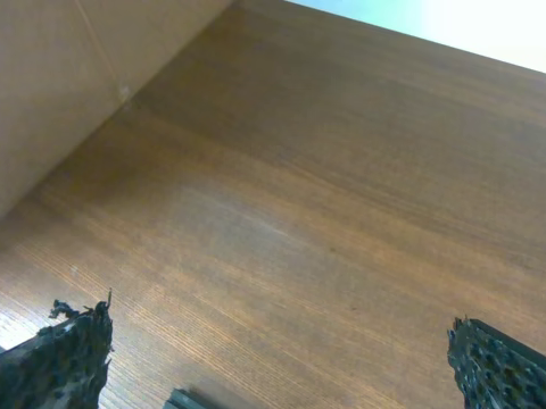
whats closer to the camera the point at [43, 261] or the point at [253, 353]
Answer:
the point at [253, 353]
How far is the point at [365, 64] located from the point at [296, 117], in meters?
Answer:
roughly 0.193 m
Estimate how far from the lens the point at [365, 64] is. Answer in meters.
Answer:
roughly 0.688 m
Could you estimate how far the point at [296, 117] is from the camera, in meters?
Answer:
roughly 0.619 m
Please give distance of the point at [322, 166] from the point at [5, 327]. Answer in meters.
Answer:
roughly 0.459 m
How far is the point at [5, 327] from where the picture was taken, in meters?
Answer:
roughly 0.450 m
